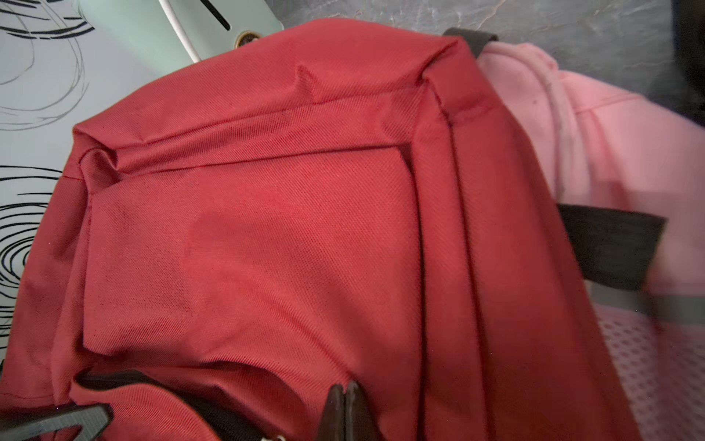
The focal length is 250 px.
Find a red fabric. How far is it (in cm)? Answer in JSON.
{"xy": [299, 228], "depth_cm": 11.2}
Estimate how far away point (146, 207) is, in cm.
15.7
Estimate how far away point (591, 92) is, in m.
0.098
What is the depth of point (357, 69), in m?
0.101
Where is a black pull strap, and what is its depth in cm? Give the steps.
Pixel: (613, 237)
Edges: (602, 284), (612, 209)
Size in pixels = sqrt((612 - 602)^2 + (284 - 209)^2) = 76 px
True size ≈ 2.4 cm
Distance = focal length * true size / size in pixels = 250 * 2.4 / 76 = 7.9 cm
